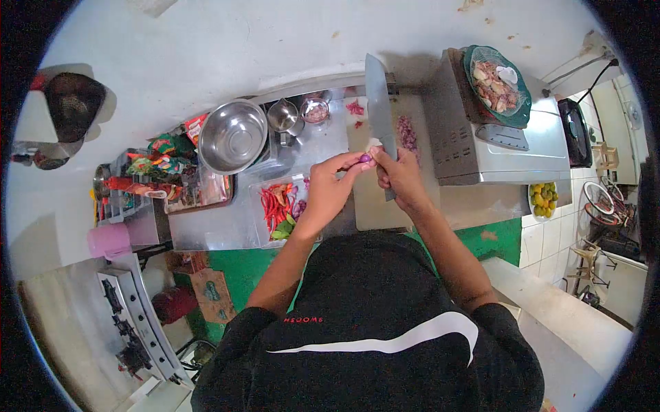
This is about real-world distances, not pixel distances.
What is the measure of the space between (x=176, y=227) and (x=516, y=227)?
7.679ft

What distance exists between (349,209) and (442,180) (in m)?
0.309

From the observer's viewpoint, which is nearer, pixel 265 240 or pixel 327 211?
pixel 327 211

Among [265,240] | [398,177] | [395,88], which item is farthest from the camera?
[265,240]

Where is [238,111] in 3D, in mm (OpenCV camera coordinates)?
(-271, -293, 538)

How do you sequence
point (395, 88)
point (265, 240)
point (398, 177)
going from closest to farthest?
point (398, 177) → point (395, 88) → point (265, 240)

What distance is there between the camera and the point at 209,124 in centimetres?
53.5

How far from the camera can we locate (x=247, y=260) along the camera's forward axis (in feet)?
4.933

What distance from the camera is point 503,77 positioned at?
29.3 cm

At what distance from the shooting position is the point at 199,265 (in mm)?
1478

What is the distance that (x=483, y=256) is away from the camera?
1.355 m

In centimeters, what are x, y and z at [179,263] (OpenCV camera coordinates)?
(-129.0, 46.2, 144.6)

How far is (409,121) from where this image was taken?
60.3 centimetres

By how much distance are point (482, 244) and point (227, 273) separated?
6.697 feet

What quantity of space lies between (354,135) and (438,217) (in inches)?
16.34

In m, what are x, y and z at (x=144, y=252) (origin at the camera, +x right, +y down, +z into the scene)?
(-1.055, 0.241, 0.835)

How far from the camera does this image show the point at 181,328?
155.6 cm

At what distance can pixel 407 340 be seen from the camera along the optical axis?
0.198 metres

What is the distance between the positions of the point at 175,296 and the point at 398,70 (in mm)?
2309

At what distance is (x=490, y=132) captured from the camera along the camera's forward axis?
13.64 inches

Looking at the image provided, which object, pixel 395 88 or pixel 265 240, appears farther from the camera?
pixel 265 240

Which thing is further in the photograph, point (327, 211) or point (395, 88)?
point (395, 88)

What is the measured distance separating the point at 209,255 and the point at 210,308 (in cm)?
56.3
